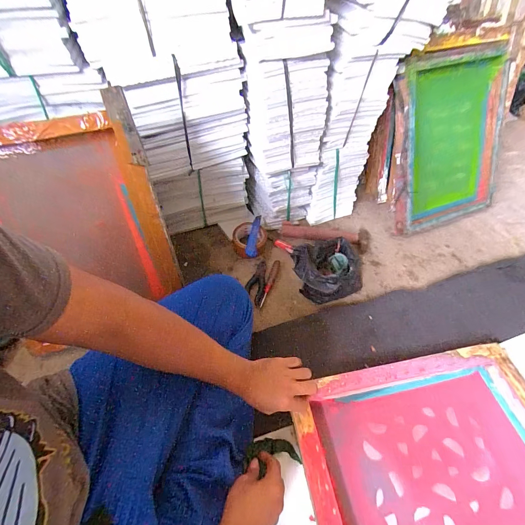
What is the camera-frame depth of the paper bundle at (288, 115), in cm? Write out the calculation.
Opposite edges: (288, 59), (287, 170)
Actual size across the view: about 26.5 cm
Apparent size = sqrt((288 - 287)^2 + (170 - 59)^2) = 111 px
Focal length: about 290 px
Depth = focal length * actual size / apparent size = 290 * 26.5 / 111 = 69.2 cm
